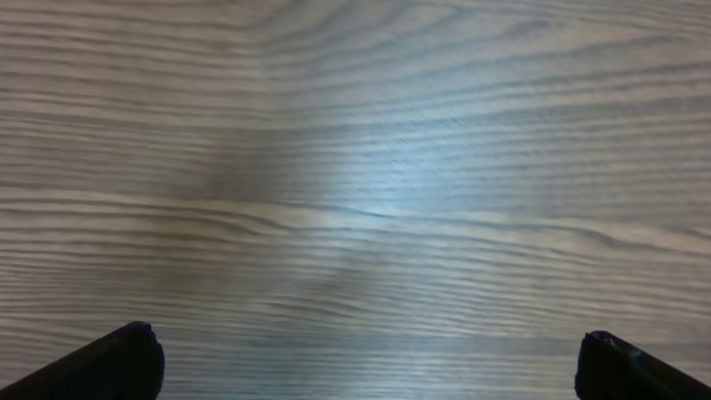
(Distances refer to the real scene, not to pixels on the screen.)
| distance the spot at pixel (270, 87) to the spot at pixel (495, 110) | 0.13m. |
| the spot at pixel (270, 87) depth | 0.25m. |
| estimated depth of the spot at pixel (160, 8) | 0.25m. |
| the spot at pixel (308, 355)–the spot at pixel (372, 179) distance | 0.11m. |
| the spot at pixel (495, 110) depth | 0.26m. |
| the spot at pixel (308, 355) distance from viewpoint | 0.25m. |
